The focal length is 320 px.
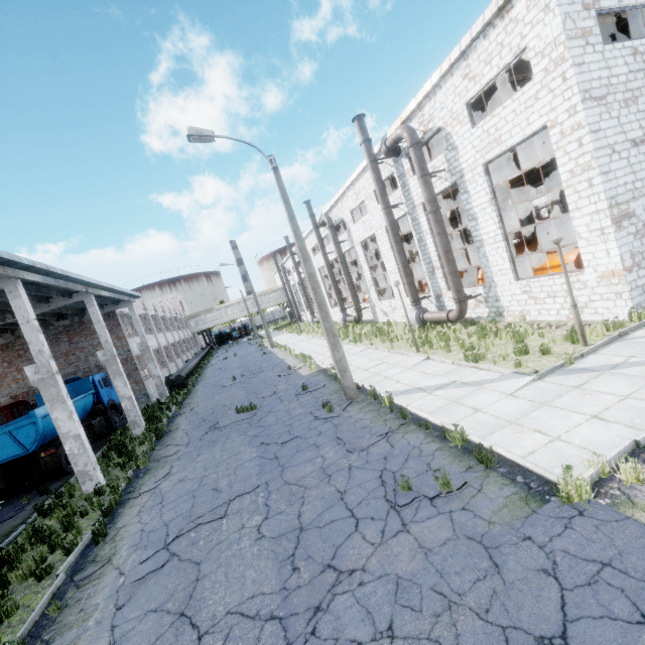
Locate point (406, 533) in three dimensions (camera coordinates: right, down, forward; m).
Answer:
(1.34, 3.35, 5.12)

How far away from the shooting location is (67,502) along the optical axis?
1041 cm

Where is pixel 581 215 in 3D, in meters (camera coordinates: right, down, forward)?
(8.57, -3.56, 10.69)

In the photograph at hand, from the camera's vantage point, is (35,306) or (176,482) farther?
(35,306)

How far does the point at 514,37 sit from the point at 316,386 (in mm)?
14636

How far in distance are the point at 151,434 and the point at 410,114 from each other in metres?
20.1

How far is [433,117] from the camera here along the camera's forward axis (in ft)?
49.2

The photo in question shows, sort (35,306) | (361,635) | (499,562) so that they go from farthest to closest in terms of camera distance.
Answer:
(35,306) > (499,562) > (361,635)

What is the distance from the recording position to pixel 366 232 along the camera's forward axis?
2486cm

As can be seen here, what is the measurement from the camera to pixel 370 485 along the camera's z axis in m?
6.61

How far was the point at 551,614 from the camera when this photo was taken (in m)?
3.46

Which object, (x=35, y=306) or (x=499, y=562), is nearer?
(x=499, y=562)

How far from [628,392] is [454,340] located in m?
7.64

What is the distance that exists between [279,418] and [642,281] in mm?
13058

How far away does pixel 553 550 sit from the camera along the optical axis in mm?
4102

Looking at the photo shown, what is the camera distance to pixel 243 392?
18.8m

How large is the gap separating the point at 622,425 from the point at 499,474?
247cm

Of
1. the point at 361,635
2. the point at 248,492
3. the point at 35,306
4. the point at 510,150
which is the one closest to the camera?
the point at 361,635

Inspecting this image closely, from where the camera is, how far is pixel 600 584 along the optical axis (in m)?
3.58

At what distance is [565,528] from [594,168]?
1063 cm

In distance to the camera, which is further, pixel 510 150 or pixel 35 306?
pixel 35 306

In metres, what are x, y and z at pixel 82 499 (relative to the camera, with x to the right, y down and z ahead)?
(-8.20, 6.04, 11.01)

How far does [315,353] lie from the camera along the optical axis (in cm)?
2344
